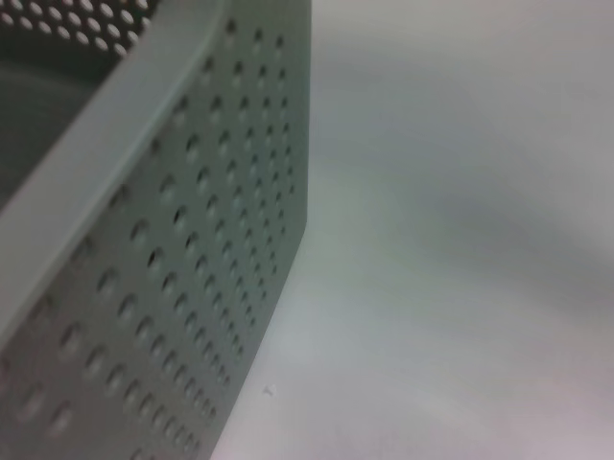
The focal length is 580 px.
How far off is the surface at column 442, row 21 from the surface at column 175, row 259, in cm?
My estimate is 24.8 cm.
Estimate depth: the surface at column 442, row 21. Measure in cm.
The surface at column 442, row 21 sits about 31.2 cm away.
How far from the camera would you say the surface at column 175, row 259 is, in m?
I'd estimate 0.119 m.
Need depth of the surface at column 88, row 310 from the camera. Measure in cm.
9.4 cm or so.
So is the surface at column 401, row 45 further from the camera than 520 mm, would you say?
No
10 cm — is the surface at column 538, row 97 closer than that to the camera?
No
